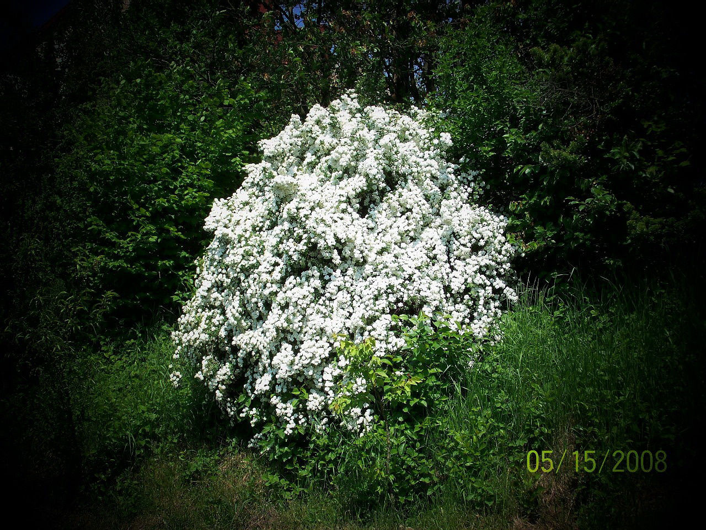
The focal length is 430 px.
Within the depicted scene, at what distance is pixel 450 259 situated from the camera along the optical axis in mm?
4461

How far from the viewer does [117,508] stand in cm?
376

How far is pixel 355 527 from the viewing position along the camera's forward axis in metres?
3.22

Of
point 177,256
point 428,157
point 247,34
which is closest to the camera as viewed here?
point 428,157

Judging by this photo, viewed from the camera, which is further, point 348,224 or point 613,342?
point 348,224

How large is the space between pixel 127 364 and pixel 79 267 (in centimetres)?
136

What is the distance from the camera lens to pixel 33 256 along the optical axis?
13.7ft

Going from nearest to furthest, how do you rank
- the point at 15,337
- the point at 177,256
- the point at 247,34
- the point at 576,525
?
the point at 576,525 → the point at 15,337 → the point at 177,256 → the point at 247,34

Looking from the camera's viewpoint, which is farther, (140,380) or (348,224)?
(140,380)

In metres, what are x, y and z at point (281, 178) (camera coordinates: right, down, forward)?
(-0.75, -0.91, 4.48)

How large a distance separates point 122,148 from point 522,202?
5434 mm

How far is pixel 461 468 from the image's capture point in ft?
10.6

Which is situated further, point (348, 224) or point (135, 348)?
point (135, 348)

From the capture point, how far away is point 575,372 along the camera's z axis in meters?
3.35

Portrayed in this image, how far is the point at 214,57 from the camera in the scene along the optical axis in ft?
26.8

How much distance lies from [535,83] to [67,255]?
5690 millimetres

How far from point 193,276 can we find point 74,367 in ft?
7.02

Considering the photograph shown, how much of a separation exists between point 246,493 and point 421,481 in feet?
5.10

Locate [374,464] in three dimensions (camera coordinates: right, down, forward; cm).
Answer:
(17, 154, 331)

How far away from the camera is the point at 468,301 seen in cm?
421

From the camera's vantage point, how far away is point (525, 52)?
16.3ft

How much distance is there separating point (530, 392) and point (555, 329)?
2.56 ft

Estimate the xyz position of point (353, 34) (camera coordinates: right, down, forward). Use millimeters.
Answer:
(5, -4193, 7820)
